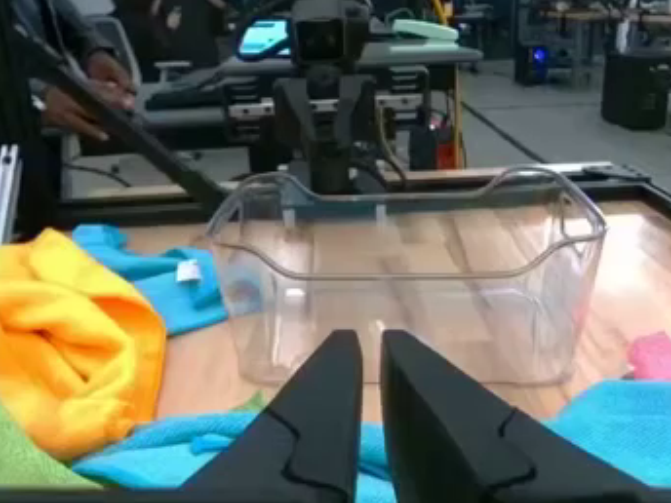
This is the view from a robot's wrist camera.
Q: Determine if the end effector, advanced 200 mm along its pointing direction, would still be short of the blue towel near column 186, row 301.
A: yes
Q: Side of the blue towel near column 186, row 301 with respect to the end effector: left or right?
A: left
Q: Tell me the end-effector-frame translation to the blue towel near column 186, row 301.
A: 122 mm to the left, 177 mm down and 392 mm forward
